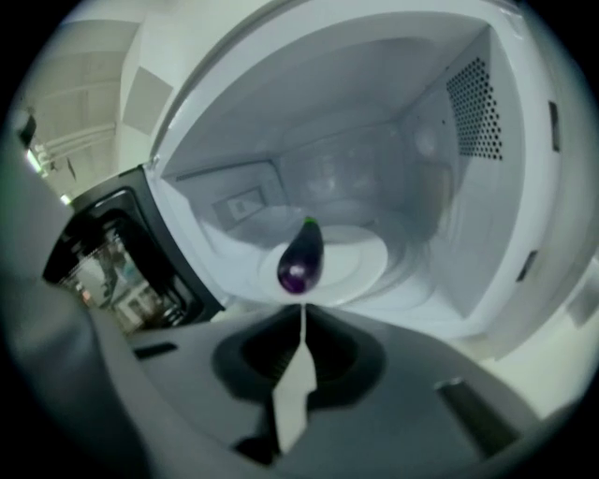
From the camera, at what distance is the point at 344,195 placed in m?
0.290

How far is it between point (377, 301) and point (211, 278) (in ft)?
0.686

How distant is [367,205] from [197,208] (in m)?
0.293

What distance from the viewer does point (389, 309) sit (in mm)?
101

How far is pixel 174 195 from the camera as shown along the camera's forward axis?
0.135 meters

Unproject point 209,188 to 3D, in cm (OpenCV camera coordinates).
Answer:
(-14.5, -7.5, 19.1)

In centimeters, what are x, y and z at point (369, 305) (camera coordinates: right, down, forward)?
(5.9, 6.1, 11.1)

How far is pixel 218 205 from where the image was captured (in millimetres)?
217

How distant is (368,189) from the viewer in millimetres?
256

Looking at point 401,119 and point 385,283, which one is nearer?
point 385,283

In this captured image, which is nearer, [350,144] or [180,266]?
[180,266]

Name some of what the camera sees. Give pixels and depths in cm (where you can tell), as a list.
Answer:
- white microwave [440,234]
- purple eggplant [302,258]: 12.6 cm
- dark microwave door [123,252]
- round white plate [360,258]

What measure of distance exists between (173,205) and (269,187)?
21.8cm

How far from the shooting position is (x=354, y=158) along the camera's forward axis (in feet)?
0.798

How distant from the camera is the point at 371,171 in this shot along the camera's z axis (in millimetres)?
239

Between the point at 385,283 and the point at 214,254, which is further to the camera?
the point at 214,254

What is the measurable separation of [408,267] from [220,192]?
289 millimetres

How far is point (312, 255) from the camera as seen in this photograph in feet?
0.430
